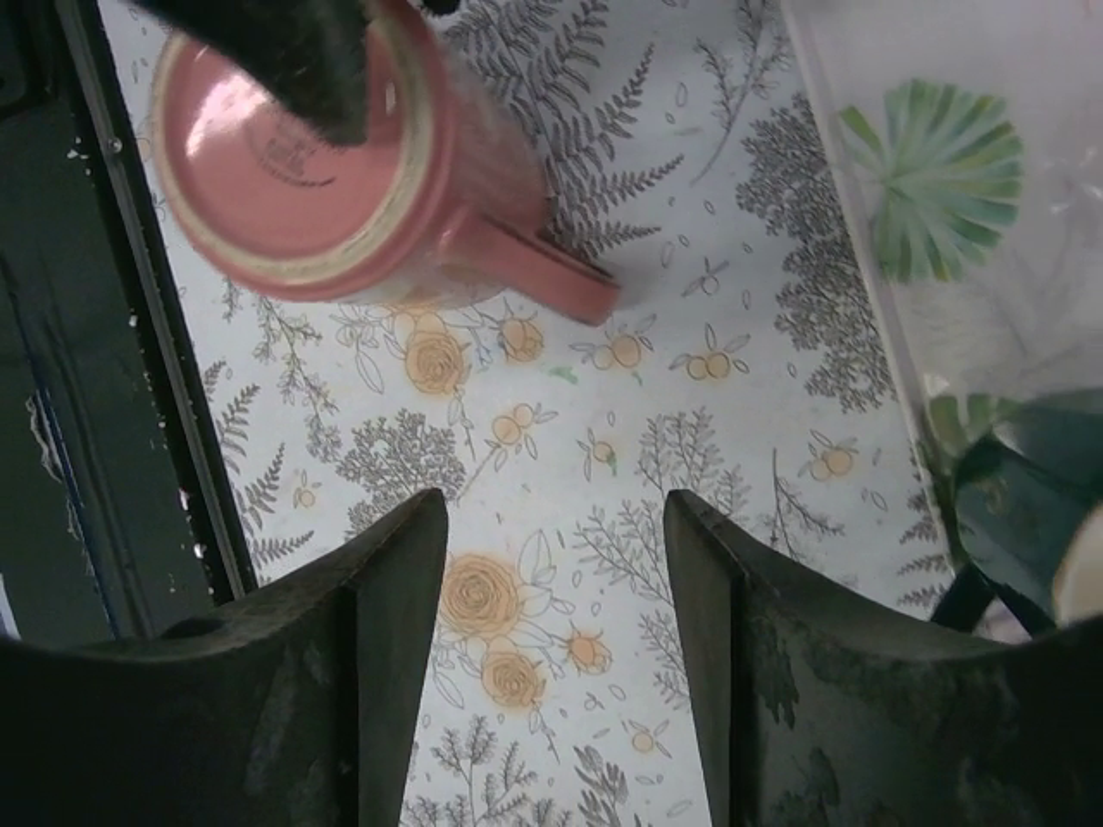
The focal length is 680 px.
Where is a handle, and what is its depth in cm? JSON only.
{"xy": [526, 266], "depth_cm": 20.2}
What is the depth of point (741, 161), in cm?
25.6
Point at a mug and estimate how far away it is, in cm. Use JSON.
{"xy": [426, 214], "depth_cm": 16.9}
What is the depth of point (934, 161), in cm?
23.9
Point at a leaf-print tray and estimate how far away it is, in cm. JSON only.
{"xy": [959, 107], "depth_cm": 23.5}
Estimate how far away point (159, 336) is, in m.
0.315
